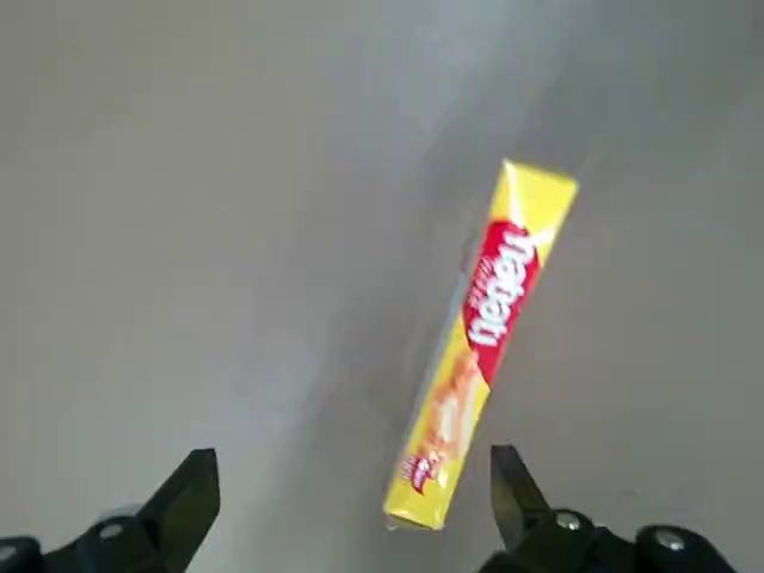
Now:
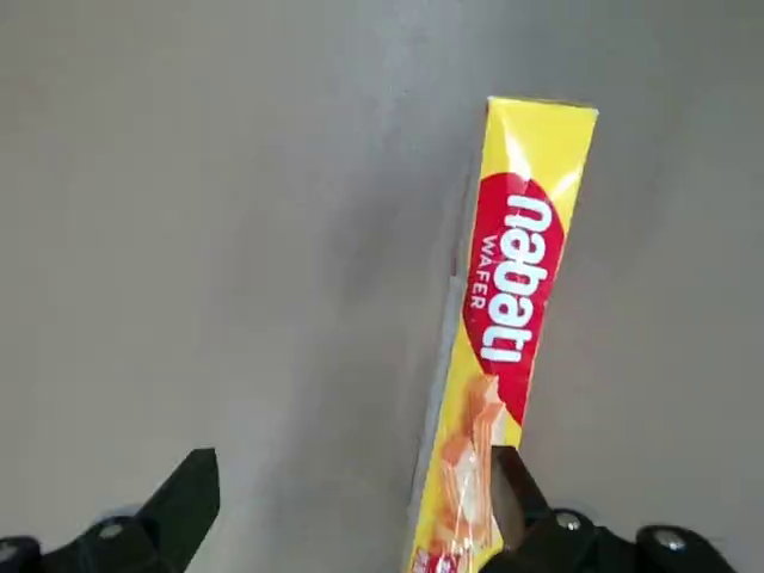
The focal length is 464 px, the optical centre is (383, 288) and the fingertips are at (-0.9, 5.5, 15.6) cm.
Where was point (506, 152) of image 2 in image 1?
[509, 203]
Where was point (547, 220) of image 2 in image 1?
[529, 255]
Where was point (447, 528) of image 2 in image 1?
[429, 442]
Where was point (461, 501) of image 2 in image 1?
[441, 428]
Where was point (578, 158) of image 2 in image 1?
[556, 217]
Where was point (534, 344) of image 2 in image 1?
[507, 336]
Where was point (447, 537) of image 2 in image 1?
[429, 448]
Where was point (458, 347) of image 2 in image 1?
[455, 329]
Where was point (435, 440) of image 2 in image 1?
[430, 388]
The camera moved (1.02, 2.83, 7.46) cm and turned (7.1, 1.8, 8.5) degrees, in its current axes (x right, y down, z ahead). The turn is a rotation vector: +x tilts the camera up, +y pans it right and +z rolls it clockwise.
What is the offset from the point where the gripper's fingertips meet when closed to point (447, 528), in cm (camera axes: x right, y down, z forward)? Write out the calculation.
Same point in image 1: (429, 442)
Lens distortion: small, but there's too little parallax to triangulate reliably
Depth by eye ≈ 15.7 cm
Right of the camera = (x − centre x) × depth / focal length = (447 − 383) × 15.7 / 464 = 2.2 cm
Down from the camera = (y − centre y) × depth / focal length = (528 − 288) × 15.7 / 464 = 8.1 cm
Offset = (right, down, depth) − fingertips = (2.2, 8.1, 15.7) − (-0.9, 5.5, 15.6) = (3.1, 2.6, 0.1) cm
Would closing now pinch that exact spot? no
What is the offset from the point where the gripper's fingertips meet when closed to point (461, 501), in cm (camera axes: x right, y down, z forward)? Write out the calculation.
Same point in image 1: (441, 428)
Lens distortion: small, but there's too little parallax to triangulate reliably
Depth by eye ≈ 15.5 cm
Right of the camera = (x − centre x) × depth / focal length = (461 − 383) × 15.5 / 464 = 2.6 cm
Down from the camera = (y − centre y) × depth / focal length = (501 − 288) × 15.5 / 464 = 7.1 cm
Offset = (right, down, depth) − fingertips = (2.6, 7.1, 15.5) − (-0.9, 5.5, 15.6) = (3.5, 1.6, -0.1) cm
Would closing now pinch that exact spot? maybe
